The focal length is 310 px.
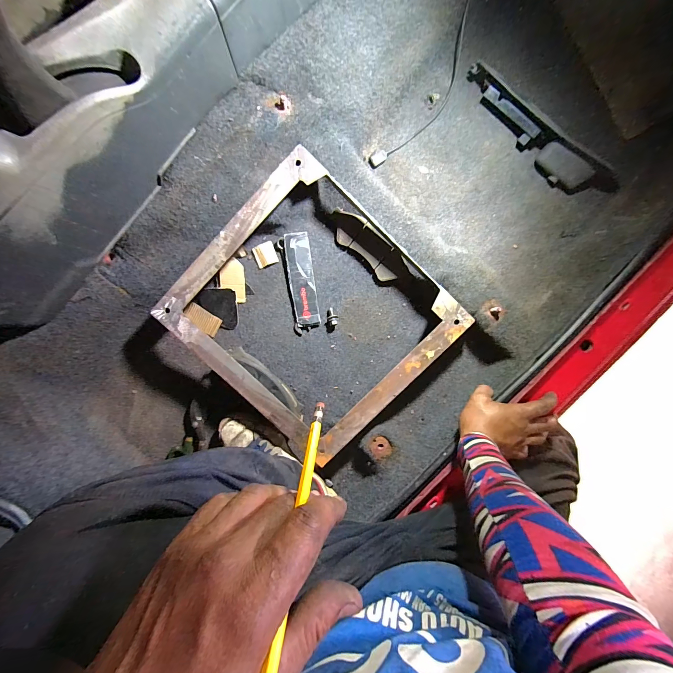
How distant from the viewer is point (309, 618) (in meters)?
0.164

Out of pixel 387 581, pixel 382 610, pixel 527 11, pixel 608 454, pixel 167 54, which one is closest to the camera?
pixel 382 610

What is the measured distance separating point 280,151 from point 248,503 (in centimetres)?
49.7

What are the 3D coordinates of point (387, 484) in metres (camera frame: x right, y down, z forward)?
(0.089, 0.257, 0.542)

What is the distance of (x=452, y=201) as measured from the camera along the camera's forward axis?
579mm

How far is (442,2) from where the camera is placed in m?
0.484

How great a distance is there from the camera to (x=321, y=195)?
1.803 feet

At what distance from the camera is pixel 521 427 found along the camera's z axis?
1.493ft

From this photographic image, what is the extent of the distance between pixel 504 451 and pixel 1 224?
682 mm

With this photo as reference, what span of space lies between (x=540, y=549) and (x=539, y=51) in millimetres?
771

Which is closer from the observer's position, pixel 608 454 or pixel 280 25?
pixel 280 25

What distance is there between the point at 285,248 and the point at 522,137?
0.467 metres

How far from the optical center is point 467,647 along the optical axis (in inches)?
7.88

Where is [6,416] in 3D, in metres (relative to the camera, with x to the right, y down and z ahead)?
(-0.541, 0.131, 0.515)

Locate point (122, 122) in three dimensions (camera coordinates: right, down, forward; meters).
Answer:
(-0.248, -0.249, 0.362)

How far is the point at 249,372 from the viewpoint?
56.0 cm

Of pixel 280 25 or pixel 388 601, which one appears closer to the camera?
pixel 388 601

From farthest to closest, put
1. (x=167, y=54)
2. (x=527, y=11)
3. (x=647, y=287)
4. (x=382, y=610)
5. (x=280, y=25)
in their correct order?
(x=527, y=11) → (x=647, y=287) → (x=280, y=25) → (x=167, y=54) → (x=382, y=610)

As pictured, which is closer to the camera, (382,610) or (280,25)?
(382,610)

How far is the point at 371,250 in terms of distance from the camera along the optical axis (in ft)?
1.828

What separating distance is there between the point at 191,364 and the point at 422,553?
0.492m

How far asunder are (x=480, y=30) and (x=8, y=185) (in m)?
0.739

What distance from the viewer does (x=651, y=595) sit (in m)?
1.081
